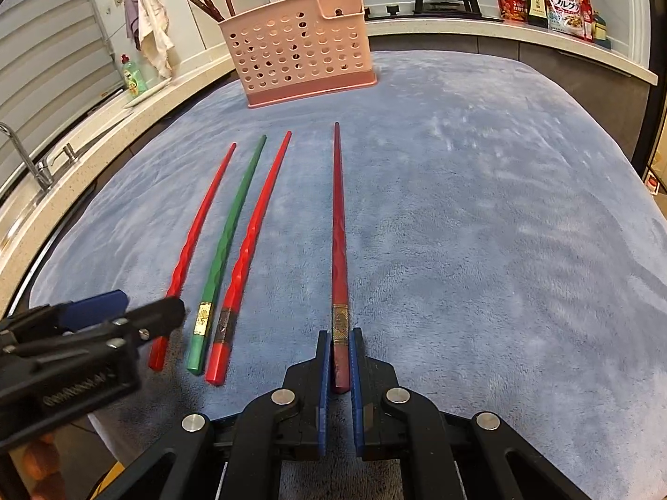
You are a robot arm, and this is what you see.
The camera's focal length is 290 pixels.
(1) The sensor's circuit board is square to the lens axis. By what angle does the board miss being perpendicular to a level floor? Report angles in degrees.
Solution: 48
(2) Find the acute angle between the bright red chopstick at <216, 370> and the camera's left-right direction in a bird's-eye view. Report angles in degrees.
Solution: 79
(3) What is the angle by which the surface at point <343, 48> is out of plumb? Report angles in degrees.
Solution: 1
